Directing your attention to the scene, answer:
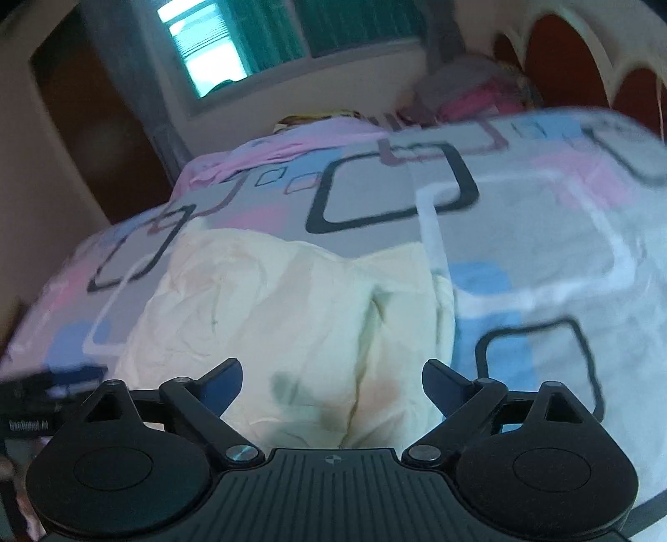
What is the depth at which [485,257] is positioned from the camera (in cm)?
29.5

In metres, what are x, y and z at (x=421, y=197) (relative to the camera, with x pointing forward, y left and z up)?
(0.408, -0.119, 0.126)

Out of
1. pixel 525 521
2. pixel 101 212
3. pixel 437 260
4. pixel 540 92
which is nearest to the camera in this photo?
pixel 525 521

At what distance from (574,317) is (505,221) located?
15.6 centimetres

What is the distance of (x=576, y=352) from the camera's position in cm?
18.6

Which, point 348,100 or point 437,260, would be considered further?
point 348,100

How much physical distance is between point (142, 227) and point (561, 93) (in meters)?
1.593

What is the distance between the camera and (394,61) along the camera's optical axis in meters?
1.478

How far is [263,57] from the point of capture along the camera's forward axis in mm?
1502

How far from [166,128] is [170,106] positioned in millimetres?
173

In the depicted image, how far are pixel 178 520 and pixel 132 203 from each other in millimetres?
2633

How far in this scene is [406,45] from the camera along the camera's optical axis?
4.607 ft

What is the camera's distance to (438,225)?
0.354 meters

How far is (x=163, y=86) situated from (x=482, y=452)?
7.479 feet

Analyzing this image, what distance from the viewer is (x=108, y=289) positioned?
504 millimetres

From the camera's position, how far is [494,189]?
0.372 meters

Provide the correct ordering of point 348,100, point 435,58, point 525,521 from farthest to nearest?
point 348,100 > point 435,58 > point 525,521

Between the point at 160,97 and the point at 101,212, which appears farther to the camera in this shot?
the point at 101,212

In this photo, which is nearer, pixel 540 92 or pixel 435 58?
pixel 540 92

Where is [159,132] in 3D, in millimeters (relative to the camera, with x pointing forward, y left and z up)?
(1606, 1155, 1014)

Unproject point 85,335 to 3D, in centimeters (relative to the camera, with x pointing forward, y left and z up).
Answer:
(42.2, 45.3, -8.6)

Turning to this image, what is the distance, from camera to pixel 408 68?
1.500m

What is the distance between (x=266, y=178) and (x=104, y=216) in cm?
240.9
